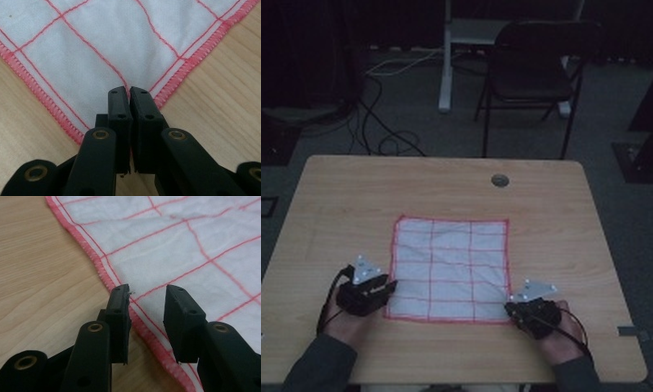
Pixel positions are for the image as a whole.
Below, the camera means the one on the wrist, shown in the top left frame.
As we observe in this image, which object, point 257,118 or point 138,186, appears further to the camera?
point 257,118

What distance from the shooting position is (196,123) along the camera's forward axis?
0.398ft

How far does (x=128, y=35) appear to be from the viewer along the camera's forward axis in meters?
0.135

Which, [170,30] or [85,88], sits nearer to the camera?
[85,88]

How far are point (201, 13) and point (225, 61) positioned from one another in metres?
0.041

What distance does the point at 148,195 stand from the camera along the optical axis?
103mm

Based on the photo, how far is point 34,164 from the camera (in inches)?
2.26

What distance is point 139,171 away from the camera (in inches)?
3.12

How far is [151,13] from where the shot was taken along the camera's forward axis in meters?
0.144

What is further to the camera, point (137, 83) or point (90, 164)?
point (137, 83)

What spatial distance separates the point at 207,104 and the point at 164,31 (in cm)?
5.8

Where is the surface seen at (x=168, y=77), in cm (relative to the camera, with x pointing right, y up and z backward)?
(2.4, 1.3, -12.9)

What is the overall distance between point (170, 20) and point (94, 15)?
0.054 metres

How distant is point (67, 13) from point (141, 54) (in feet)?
0.196

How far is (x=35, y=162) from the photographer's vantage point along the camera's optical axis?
0.191ft

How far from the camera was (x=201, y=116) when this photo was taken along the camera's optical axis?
0.405 ft

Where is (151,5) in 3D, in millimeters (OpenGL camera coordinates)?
(15, 69, -148)
